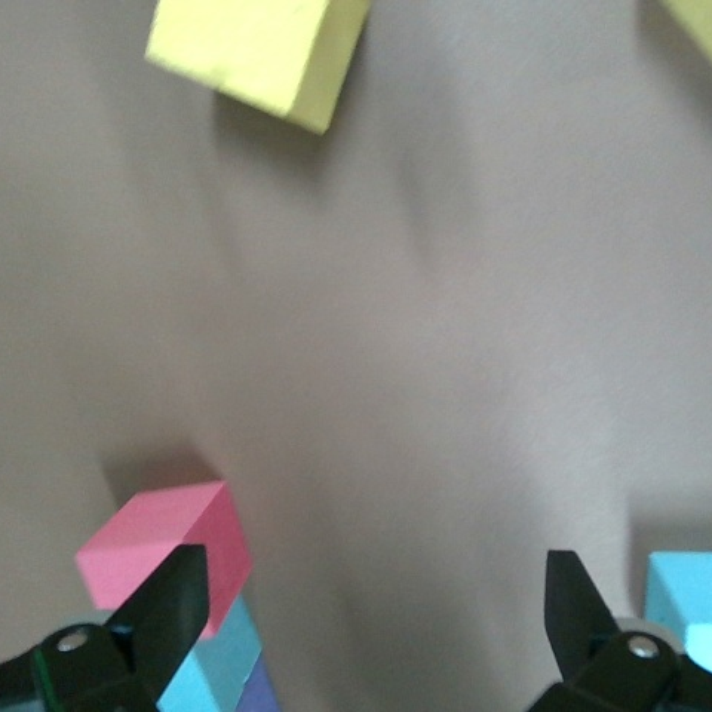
How far should you strafe to line up with the yellow block at (276, 55) (centimetres)? Roughly is fine. Format: JSON Positive means left.
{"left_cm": 4}
Could you work out how far sideways the hand must move to line up with the pink block at (160, 519) (centimetres)? Roughly is fine. Format: JSON Count left as positive.
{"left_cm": 13}
How far forward until the jaws are level with the pink block at (160, 519) (centimetres)? Roughly is fine. Format: JSON
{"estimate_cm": 14}
Looking through the gripper camera, what's the vertical distance between the gripper's aim line and the yellow block at (276, 55) (centimetres)? Roughly is fine. Format: JSON Count down as positive.
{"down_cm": -17}
How far back from the lens is the yellow block at (276, 55) (centimetres)? Roughly is fine. Format: JSON
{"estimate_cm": 21}
